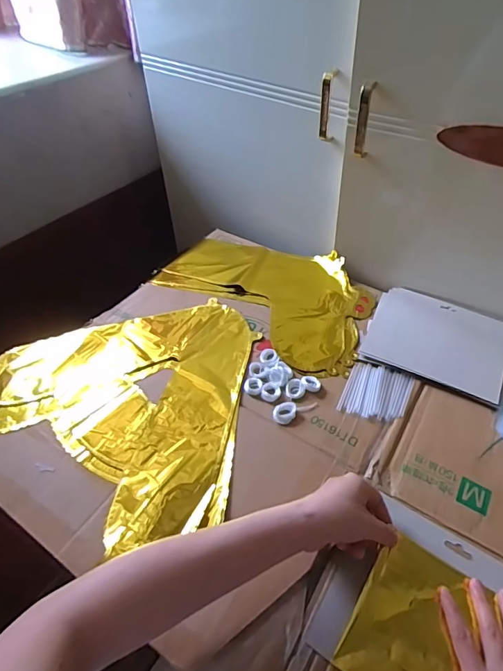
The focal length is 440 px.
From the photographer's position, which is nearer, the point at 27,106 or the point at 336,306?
the point at 336,306

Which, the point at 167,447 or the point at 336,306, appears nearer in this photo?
the point at 167,447

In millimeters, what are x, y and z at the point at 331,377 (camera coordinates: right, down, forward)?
(117, 58, 634)

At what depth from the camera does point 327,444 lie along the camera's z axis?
563 millimetres

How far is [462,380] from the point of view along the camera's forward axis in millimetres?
616

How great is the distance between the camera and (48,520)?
0.522m

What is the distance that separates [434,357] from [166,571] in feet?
1.529

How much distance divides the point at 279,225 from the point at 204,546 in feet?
2.838

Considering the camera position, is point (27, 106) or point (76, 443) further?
point (27, 106)

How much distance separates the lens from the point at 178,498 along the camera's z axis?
523 mm

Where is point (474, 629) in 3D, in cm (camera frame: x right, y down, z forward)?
(21.1, 27.5, 42.7)

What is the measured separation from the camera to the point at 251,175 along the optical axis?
41.72 inches

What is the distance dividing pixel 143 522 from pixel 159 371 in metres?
0.212

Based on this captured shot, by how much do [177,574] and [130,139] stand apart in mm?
1003

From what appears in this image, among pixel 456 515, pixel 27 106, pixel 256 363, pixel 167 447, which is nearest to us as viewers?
pixel 456 515

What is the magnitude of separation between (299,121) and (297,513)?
2.854 feet

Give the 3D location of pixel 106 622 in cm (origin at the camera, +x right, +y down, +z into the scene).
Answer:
(-10.3, 20.3, 33.9)

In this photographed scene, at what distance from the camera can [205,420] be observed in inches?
23.24

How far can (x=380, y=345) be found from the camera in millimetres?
661

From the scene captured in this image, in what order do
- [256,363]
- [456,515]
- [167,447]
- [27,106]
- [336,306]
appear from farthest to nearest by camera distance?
1. [27,106]
2. [336,306]
3. [256,363]
4. [167,447]
5. [456,515]

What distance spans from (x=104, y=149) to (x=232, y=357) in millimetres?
696

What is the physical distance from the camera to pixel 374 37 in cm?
55.2

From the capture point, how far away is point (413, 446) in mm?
557
